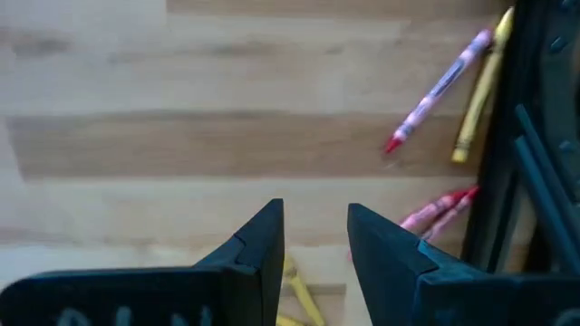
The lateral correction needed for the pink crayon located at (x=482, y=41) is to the right.
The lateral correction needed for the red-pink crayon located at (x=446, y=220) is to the right.
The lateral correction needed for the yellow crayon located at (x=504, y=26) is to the right.
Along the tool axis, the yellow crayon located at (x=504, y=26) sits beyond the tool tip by 9.4 cm.
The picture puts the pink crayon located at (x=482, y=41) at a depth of 17.5 cm.
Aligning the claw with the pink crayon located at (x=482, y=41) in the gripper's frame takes 10.2 cm to the right and 6.3 cm up.
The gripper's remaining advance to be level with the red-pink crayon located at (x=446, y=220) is 8.7 cm.
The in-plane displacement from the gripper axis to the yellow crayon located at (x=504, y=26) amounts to 11.3 cm to the right and 7.1 cm up.
